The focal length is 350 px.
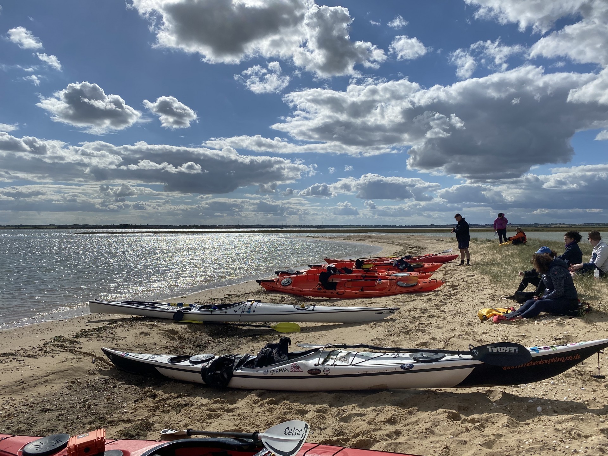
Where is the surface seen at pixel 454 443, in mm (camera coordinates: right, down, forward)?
(1225, 1753, 2873)

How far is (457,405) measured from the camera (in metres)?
3.55

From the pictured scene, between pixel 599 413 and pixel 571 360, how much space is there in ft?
1.74

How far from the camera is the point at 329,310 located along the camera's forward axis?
7730mm

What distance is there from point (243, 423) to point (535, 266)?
189 inches

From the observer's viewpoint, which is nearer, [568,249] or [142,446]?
[142,446]

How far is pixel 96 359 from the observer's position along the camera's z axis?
233 inches

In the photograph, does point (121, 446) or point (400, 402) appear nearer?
point (121, 446)

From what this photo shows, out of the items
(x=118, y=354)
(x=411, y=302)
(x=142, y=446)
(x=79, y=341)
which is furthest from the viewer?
(x=411, y=302)

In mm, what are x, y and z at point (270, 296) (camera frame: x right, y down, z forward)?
(-1054, 2153, 11141)

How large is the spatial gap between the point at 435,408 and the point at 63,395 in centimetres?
475

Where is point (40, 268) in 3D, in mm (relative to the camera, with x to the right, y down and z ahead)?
(-14303, 2190, 19156)

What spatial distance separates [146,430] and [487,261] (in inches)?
499

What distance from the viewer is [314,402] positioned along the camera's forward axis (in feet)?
13.3

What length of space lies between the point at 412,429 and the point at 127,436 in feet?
9.58

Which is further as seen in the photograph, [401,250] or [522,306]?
[401,250]

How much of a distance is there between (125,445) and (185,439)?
0.49 m

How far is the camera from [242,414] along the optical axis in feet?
13.0

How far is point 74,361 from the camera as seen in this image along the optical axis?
572 cm

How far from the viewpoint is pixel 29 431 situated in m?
3.93

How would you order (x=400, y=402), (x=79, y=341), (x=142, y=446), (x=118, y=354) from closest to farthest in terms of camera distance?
(x=142, y=446) < (x=400, y=402) < (x=118, y=354) < (x=79, y=341)

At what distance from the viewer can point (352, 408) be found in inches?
149

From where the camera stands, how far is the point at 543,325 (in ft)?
16.8
